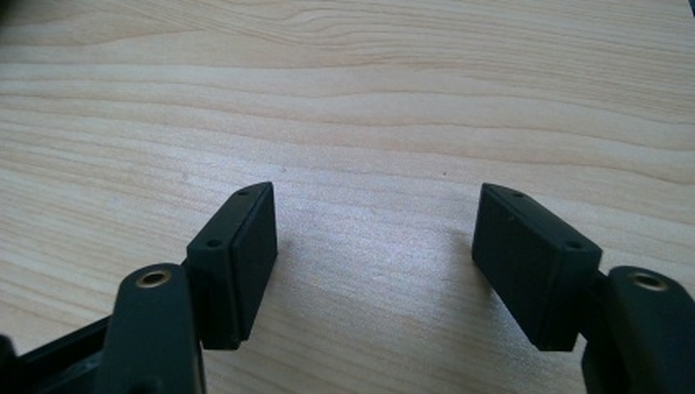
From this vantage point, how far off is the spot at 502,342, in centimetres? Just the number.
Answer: 9.5
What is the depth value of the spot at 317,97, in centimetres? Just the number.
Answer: 13.6
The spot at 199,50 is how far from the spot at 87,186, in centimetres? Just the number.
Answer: 7.0
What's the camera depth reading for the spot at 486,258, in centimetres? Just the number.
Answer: 9.0
